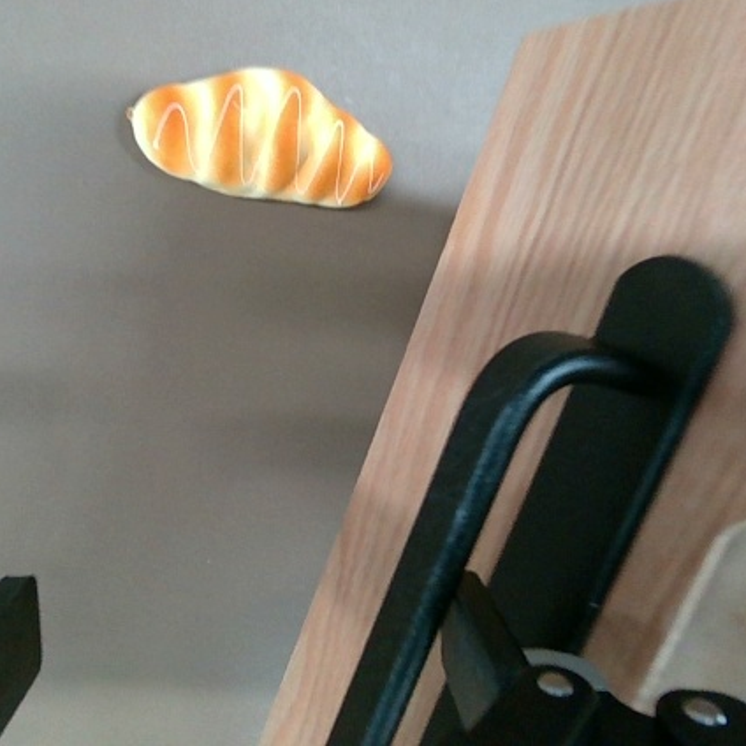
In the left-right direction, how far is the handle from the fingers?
Right: 48 millimetres
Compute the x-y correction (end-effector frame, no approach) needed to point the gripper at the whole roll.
Right: 3 millimetres; up: 117 millimetres
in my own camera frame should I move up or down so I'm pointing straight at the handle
Up
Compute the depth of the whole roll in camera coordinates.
About 322 millimetres
